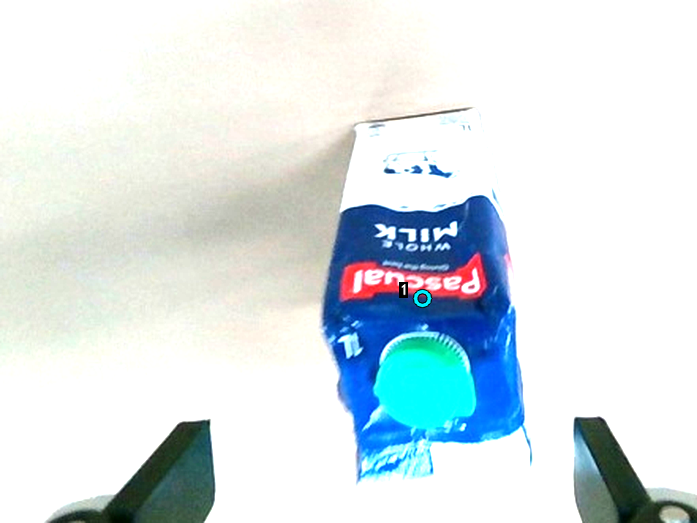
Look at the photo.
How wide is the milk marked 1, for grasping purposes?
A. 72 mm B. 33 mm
A
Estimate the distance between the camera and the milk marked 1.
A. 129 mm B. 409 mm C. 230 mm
C
